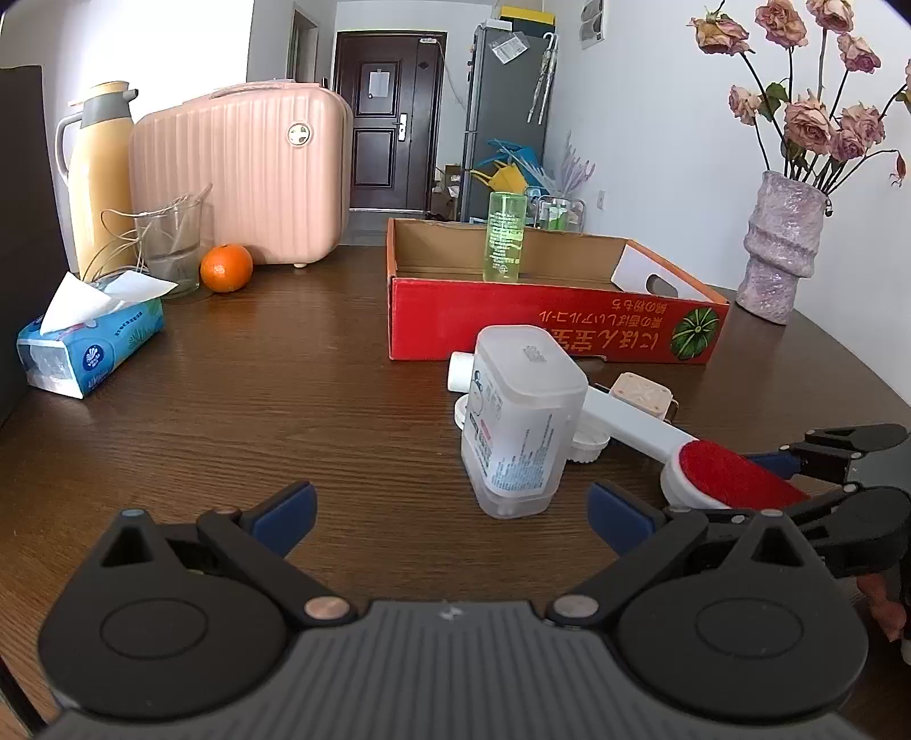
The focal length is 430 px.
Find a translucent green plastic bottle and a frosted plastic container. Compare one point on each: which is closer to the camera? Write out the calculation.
Translucent green plastic bottle: at (507, 206), depth ≈ 33.8 cm
Frosted plastic container: at (526, 394), depth ≈ 17.9 cm
Depths: 17.9 < 33.8
Closer: frosted plastic container
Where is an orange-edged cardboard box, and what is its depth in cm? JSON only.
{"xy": [608, 299], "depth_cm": 33.4}
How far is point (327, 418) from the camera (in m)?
0.276
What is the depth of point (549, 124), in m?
2.580
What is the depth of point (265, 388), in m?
0.298
